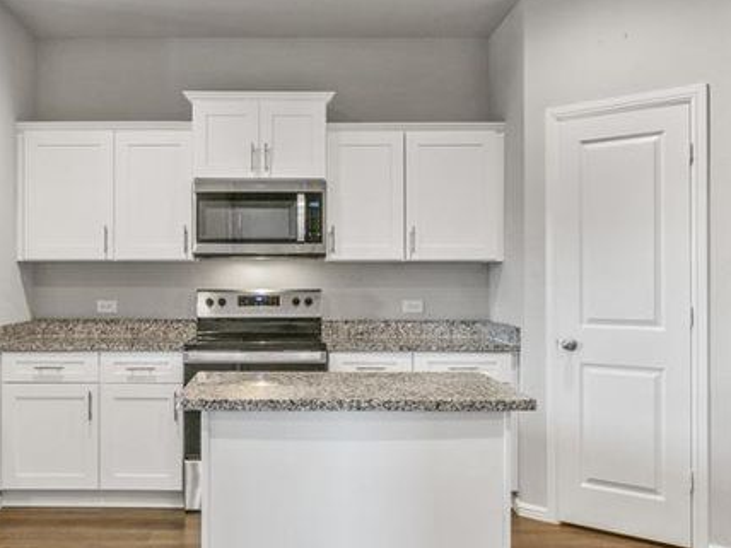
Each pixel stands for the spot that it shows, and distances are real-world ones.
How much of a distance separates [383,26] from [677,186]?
2.02m

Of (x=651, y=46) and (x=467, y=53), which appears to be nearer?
(x=651, y=46)

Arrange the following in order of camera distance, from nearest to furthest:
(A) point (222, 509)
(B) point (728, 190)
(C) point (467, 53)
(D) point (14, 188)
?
1. (A) point (222, 509)
2. (B) point (728, 190)
3. (D) point (14, 188)
4. (C) point (467, 53)

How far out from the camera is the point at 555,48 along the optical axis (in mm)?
4043

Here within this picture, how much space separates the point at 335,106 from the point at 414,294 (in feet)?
4.46

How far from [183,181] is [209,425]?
2502mm

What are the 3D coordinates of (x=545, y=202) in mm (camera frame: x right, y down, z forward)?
(943, -384, 4070)

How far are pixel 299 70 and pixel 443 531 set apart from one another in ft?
11.3

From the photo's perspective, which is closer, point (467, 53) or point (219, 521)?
point (219, 521)

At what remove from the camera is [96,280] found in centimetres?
458

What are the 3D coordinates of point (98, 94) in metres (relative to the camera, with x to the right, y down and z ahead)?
(-1.79, -1.20, 4.67)

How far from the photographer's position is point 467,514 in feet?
7.35

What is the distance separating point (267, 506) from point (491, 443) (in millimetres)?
701

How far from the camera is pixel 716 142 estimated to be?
3587 millimetres

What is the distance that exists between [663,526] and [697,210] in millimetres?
1517

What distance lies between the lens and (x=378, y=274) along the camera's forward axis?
483 centimetres

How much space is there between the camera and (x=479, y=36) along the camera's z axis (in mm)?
4956

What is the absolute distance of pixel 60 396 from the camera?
392 centimetres

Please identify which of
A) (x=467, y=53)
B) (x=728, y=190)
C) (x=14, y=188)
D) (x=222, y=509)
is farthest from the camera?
(x=467, y=53)

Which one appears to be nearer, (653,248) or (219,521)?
(219,521)

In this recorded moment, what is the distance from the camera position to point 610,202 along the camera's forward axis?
3858 mm

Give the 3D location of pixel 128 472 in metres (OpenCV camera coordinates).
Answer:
(-1.35, 1.12, 3.98)

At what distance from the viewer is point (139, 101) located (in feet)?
15.4
